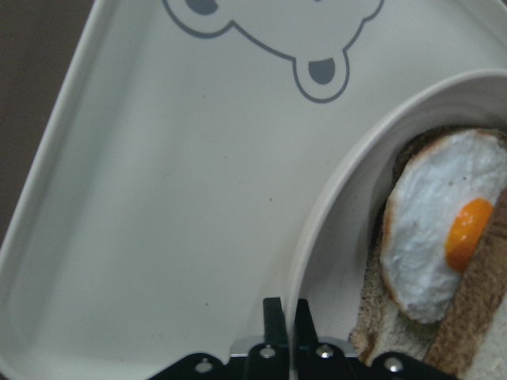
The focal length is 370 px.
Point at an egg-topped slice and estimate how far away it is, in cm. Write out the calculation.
Position in the image: (449, 185)
Edges: (394, 300), (478, 129)
Apparent size = √((478 - 394)² + (300 - 129)²) = 191 px
Physical size ≈ 8.3 cm
Depth = focal length × physical size / apparent size = 370 × 8.3 / 191 = 16.1 cm
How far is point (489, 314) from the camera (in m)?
0.14
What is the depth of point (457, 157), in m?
0.16
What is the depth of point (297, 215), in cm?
18.6
